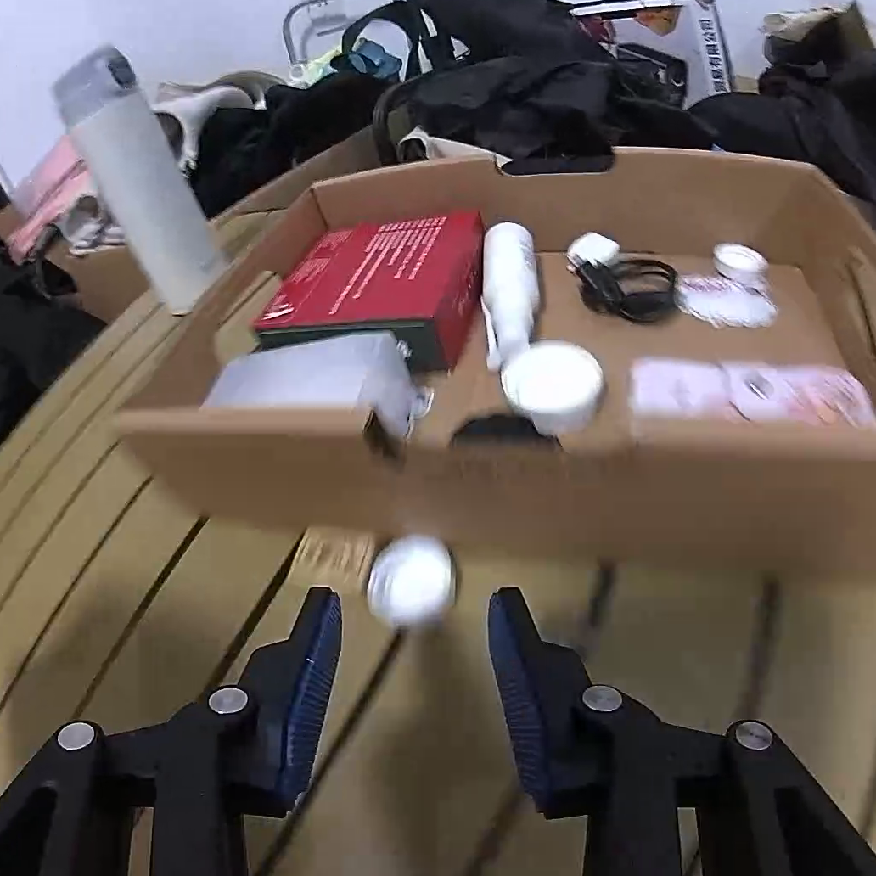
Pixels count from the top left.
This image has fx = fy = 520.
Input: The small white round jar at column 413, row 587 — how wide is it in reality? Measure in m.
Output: 0.031 meters
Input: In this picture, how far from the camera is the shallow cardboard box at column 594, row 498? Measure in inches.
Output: 5.3 inches
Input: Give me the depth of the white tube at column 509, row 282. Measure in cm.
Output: 24.0 centimeters
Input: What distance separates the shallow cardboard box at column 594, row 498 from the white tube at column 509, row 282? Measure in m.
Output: 0.143 meters
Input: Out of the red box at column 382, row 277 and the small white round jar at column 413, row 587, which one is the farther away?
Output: The red box
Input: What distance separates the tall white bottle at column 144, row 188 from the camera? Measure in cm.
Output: 29.7 centimeters
